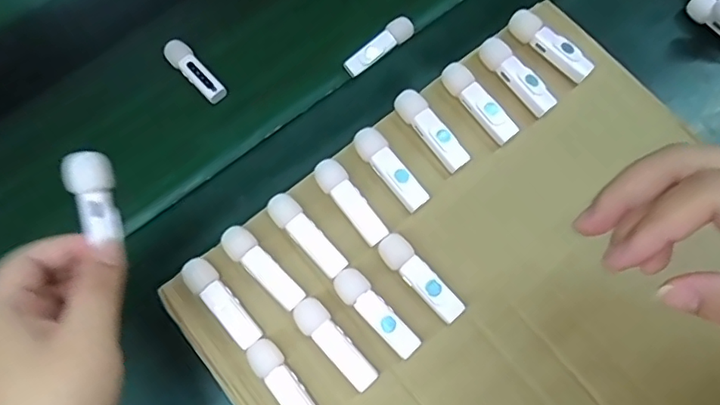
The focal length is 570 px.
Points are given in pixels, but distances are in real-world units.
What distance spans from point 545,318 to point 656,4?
0.978ft

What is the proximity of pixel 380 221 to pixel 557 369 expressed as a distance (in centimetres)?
14.2

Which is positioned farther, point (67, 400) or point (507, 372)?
point (507, 372)

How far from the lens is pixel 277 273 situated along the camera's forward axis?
35.7 cm

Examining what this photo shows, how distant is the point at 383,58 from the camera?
463 mm

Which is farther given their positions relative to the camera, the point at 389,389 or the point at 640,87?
the point at 640,87

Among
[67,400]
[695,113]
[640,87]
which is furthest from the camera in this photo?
[695,113]

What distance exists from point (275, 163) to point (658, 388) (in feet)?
0.994

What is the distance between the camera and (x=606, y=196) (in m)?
0.240

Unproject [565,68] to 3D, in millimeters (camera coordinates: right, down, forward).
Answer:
(142, -93, 392)

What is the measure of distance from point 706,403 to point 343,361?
0.711ft

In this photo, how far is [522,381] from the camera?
0.346 m

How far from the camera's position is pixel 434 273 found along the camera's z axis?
0.351m

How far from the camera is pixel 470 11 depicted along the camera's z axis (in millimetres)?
472

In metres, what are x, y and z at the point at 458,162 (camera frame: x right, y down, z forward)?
(0.065, -0.026, 0.374)

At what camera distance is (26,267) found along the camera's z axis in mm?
289

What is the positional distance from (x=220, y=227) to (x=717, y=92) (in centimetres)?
39.8

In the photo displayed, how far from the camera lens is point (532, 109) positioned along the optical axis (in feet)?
1.264

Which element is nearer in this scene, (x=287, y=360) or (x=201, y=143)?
(x=287, y=360)

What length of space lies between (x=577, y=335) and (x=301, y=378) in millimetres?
173

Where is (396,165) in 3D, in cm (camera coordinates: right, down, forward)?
(2.4, -2.5, 37.3)

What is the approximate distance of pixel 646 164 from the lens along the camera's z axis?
0.236 m

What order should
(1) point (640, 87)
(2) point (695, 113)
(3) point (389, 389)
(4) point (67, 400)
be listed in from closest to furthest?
(4) point (67, 400) < (3) point (389, 389) < (1) point (640, 87) < (2) point (695, 113)
